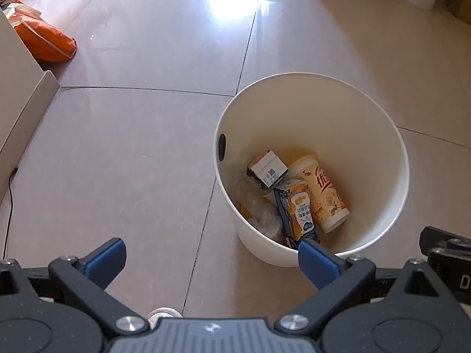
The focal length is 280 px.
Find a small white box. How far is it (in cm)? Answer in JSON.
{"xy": [268, 169], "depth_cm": 40.1}
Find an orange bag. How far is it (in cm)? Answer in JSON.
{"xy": [43, 40], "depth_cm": 67.1}
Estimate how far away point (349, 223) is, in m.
0.425
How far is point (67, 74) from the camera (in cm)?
78.8
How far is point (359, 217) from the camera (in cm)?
39.3
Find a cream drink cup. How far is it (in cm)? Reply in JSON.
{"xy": [324, 193], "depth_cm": 42.5}
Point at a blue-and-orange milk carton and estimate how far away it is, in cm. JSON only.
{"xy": [296, 212], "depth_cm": 40.9}
